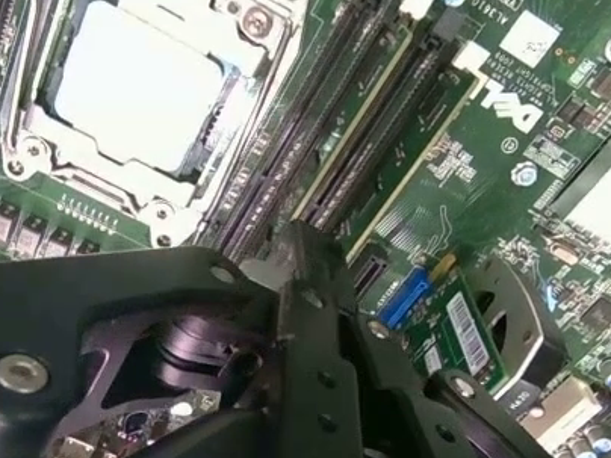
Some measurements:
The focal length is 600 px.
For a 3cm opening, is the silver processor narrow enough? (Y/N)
N
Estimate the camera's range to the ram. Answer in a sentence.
The camera depth at the ram is 18.5cm.
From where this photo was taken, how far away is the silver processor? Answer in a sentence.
Looking through the camera, the silver processor is about 18.1cm away.
